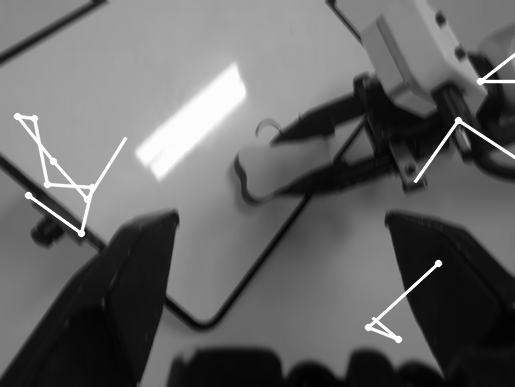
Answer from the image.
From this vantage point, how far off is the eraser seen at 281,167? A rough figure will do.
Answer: About 20 centimeters.
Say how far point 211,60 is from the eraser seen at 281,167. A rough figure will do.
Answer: About 9 centimeters.
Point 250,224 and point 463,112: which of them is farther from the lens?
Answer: Point 250,224.
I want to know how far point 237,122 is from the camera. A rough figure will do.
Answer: About 22 centimeters.
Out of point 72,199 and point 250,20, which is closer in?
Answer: Point 72,199.
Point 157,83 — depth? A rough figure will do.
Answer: About 20 centimeters.
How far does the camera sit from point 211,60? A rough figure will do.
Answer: About 22 centimeters.
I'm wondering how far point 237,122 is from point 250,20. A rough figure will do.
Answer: About 9 centimeters.
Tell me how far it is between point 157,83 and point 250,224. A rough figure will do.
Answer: About 11 centimeters.
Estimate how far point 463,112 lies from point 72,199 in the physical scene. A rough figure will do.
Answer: About 20 centimeters.
